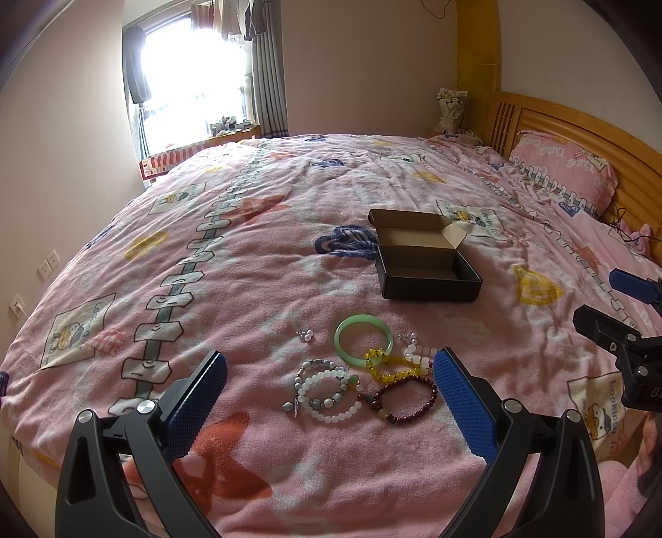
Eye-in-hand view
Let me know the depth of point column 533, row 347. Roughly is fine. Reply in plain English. Along the camera's viewing axis, point column 533, row 347 is 0.27m out.
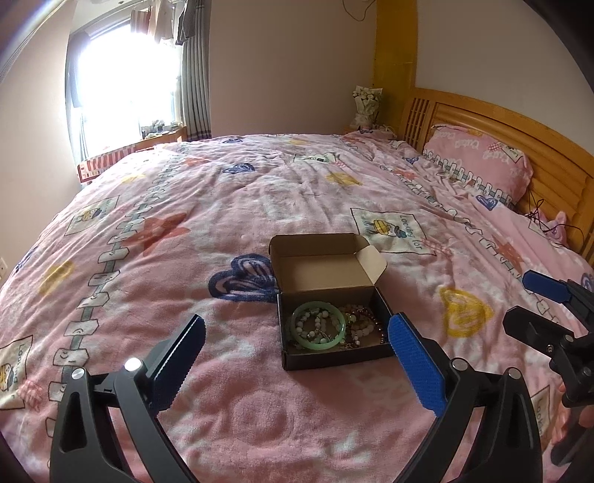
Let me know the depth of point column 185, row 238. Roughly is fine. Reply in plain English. Along the camera's viewing axis, point column 185, row 238 is 0.42m out.
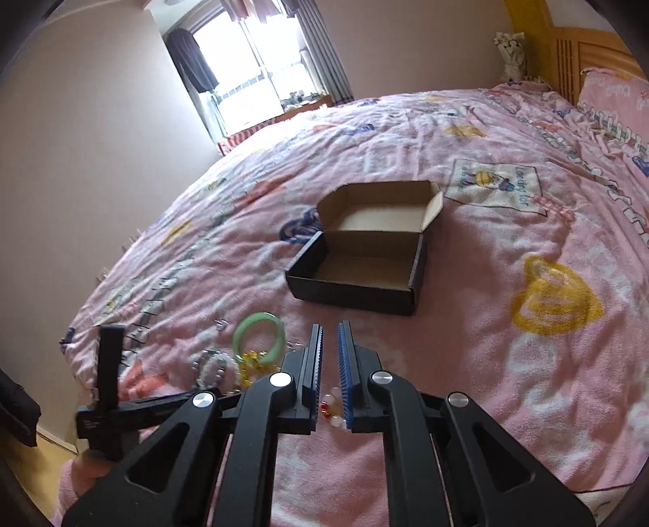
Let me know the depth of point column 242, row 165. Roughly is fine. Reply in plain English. Along the camera's viewing axis, point column 242, row 165 is 0.88m out.
